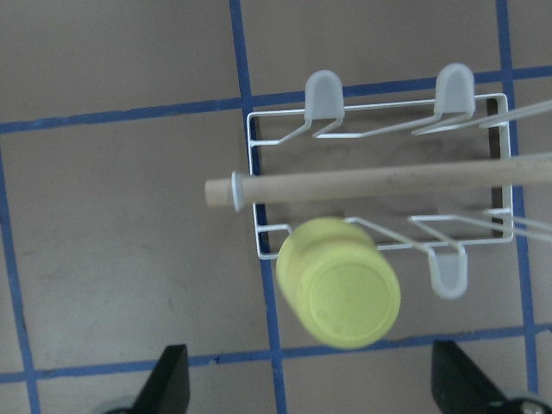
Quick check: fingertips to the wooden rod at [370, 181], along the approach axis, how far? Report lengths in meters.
The wooden rod at [370, 181]: 0.039 m.
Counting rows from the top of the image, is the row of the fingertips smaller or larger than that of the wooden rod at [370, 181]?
The row number is larger for the fingertips.
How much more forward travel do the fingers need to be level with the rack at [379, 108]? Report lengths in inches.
8.5 in in the pointing direction.
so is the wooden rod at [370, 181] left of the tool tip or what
No.
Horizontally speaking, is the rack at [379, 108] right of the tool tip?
Yes.
